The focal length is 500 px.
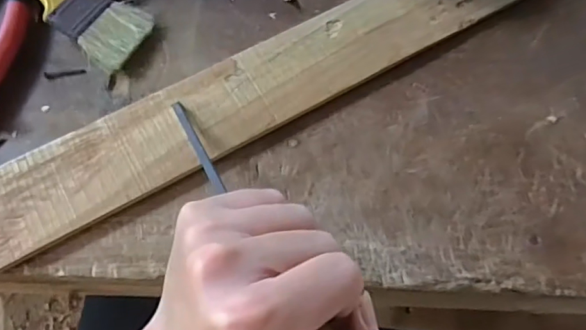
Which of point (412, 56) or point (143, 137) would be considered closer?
point (143, 137)

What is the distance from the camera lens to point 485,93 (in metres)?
0.386

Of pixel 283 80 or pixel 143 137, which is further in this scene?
pixel 283 80

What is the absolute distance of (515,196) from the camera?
14.18 inches

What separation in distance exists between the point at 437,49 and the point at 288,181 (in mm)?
156

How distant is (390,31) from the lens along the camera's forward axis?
15.06 inches

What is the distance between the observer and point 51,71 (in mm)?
337

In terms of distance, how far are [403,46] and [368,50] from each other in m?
0.027

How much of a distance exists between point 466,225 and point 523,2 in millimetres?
193

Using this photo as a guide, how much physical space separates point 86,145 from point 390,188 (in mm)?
205

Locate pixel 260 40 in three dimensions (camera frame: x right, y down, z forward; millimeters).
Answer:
(-26, -94, 371)

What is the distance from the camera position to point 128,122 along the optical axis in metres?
0.326

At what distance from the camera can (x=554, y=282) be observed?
1.131 ft

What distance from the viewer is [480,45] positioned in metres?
0.399

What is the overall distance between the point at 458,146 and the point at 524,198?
0.051 meters

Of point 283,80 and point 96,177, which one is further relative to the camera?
point 283,80

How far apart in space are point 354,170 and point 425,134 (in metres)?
0.058

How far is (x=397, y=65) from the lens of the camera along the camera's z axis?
1.229 feet

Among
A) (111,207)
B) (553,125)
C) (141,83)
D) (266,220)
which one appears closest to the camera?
(266,220)

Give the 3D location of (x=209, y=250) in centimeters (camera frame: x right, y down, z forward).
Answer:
(-3.3, 3.2, 19.3)

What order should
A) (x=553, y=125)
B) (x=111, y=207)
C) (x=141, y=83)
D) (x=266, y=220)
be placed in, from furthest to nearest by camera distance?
(x=553, y=125), (x=141, y=83), (x=111, y=207), (x=266, y=220)

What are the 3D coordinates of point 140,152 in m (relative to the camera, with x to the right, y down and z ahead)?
(-0.101, -0.008, 0.319)

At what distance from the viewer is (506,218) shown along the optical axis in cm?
35.4
